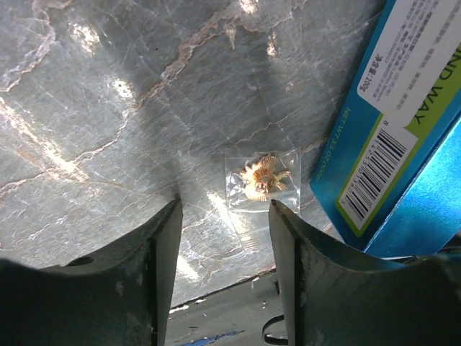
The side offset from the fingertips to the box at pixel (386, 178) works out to 5.8 centimetres to the right.
